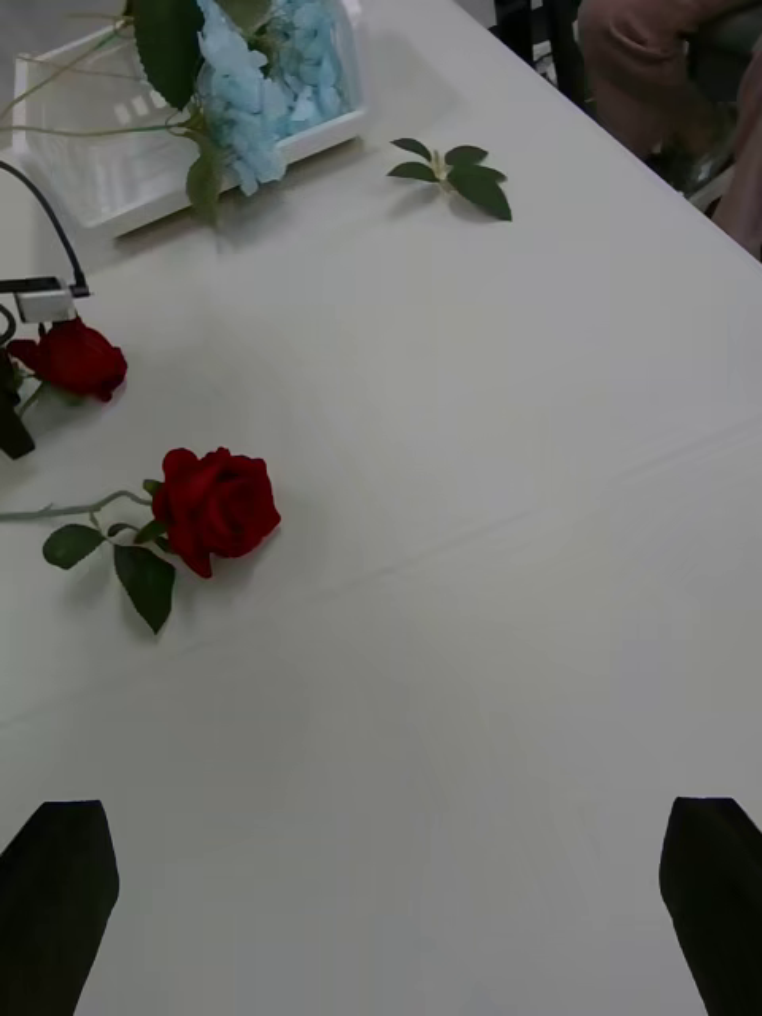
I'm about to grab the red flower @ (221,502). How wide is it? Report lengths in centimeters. I'd say 7.7 cm.
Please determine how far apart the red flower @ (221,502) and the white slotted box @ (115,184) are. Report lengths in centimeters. About 56.9 cm.
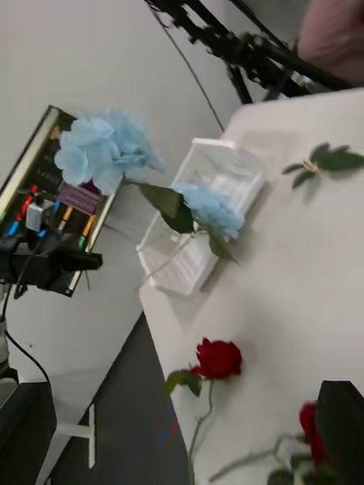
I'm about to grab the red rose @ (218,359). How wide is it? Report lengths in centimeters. I'd say 7.9 cm.
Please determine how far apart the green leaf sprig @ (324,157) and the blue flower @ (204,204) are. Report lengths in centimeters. About 23.7 cm.
